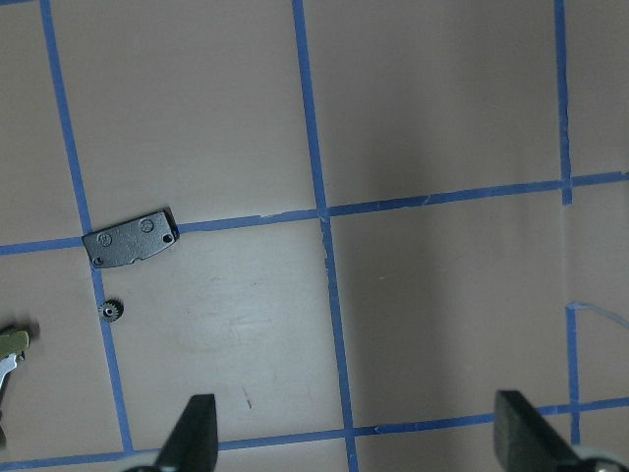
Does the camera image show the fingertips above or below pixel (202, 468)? above
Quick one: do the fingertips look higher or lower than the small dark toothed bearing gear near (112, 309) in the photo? lower
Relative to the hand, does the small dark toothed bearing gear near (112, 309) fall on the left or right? left
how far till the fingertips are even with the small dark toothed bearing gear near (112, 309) 0.302 m
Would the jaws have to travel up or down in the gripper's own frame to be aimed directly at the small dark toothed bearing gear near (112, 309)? down
